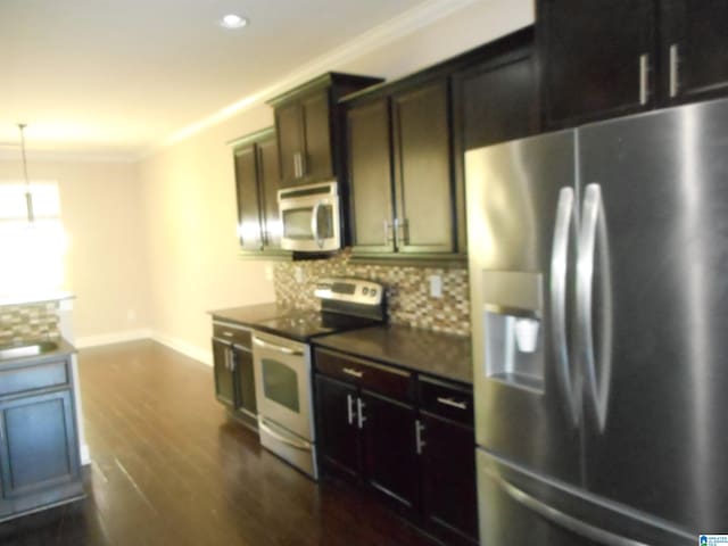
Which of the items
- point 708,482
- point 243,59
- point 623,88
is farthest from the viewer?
point 243,59

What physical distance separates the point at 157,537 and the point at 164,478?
703 mm

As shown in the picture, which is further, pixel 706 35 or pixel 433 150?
pixel 433 150

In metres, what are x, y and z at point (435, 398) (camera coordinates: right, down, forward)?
(0.31, 0.55, 2.36)

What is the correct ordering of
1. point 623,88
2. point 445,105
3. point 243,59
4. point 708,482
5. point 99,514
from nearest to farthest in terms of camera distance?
point 708,482 → point 623,88 → point 445,105 → point 99,514 → point 243,59

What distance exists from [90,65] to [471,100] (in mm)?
2771

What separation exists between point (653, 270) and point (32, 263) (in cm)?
766

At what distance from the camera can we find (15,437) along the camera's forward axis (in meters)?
3.10

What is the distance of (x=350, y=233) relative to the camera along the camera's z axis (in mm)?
3223

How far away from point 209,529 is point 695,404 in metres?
2.43

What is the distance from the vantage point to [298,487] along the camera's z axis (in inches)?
126

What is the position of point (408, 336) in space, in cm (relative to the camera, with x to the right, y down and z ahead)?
(26, 36, 305)

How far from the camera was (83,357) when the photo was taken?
6.94m

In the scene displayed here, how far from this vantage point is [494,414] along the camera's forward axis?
1.89 m

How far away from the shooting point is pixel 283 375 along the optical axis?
3408 millimetres

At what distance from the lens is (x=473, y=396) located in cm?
211

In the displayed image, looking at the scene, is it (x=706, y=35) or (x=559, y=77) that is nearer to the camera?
(x=706, y=35)

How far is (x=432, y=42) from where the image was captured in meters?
3.08

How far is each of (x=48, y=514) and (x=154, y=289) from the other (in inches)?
201

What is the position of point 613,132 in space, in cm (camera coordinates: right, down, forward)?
(67, -38, 143)

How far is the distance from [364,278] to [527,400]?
2.04m

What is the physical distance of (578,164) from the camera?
1515 millimetres
